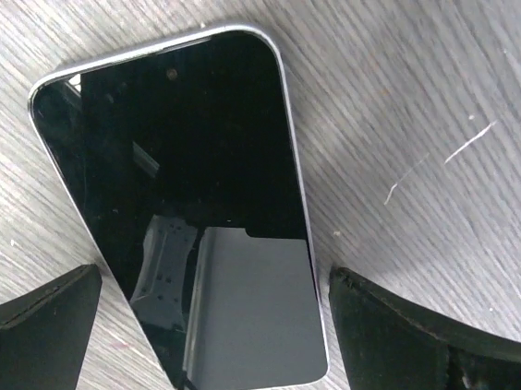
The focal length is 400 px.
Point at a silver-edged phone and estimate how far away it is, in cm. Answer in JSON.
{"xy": [192, 212], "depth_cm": 12.8}
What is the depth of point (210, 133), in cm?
11.3
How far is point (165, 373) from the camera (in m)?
0.176
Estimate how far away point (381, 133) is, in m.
0.119
